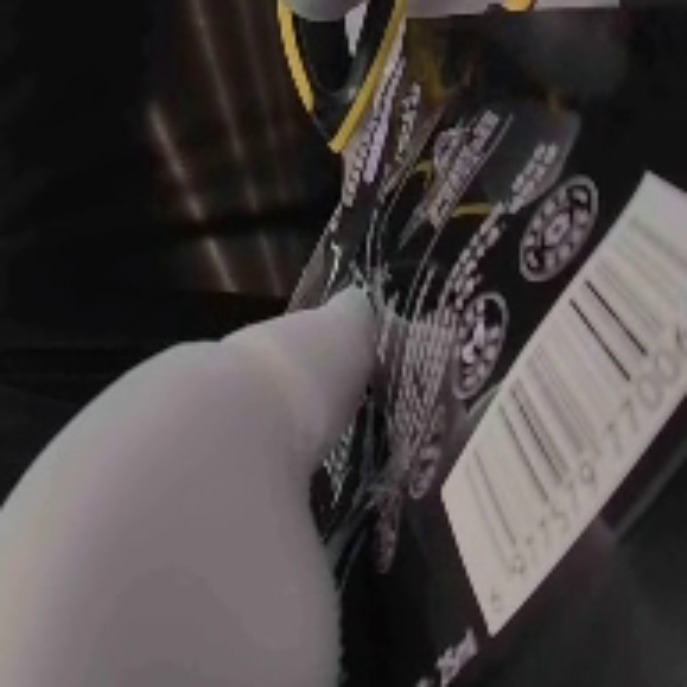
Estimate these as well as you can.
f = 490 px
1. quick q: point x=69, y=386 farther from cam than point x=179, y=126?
yep
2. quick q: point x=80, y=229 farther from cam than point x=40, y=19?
yep
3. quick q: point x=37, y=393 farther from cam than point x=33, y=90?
yep
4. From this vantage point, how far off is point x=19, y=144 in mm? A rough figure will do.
about 1068 millimetres
